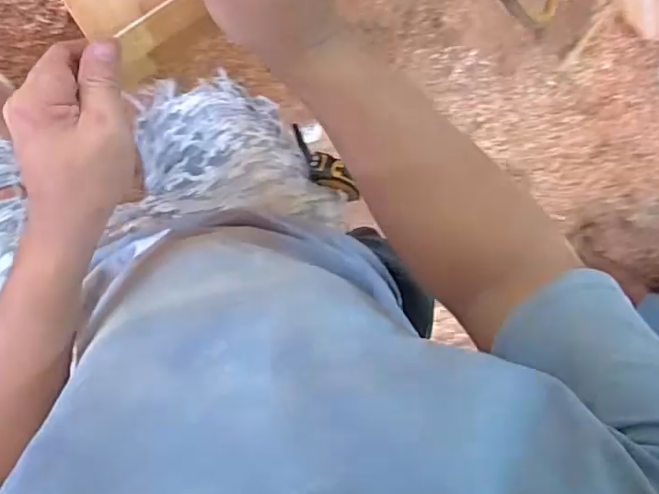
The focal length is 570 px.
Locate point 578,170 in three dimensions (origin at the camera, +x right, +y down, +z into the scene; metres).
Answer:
(1.085, -0.259, 2.238)

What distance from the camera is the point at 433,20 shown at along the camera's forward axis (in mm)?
1528

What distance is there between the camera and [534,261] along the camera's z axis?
0.35 m

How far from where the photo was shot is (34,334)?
1.030 ft

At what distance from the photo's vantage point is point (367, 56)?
13.53 inches

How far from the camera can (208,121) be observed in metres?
0.67

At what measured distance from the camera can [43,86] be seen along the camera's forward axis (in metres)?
0.28

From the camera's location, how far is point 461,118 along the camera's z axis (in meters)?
1.81

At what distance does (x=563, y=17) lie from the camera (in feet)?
5.88

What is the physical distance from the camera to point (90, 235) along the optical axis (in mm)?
315
